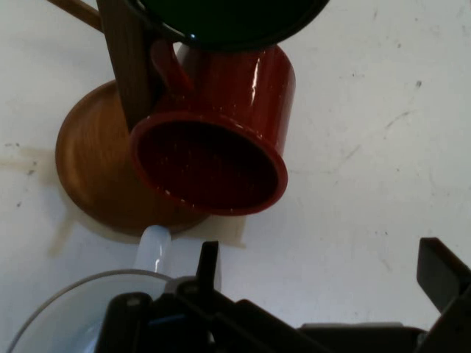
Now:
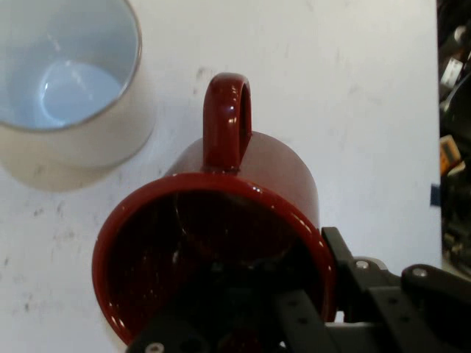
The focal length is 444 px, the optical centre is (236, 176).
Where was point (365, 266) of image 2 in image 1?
on the gripper
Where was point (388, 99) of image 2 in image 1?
out of view
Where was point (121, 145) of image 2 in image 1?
out of view
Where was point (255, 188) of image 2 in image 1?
moved
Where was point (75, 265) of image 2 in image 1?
out of view
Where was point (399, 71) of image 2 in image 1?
out of view
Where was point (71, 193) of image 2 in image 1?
out of view
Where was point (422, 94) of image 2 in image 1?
out of view
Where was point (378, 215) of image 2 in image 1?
out of view
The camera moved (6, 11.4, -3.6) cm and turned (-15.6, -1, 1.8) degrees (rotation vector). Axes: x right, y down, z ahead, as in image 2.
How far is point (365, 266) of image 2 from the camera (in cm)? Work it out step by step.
In image 1: it moves with the camera, so can't triangulate
Depth ≈ 14.0 cm
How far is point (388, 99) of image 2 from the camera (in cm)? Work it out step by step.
In image 1: out of view, so can't triangulate
Depth ≈ 35.8 cm
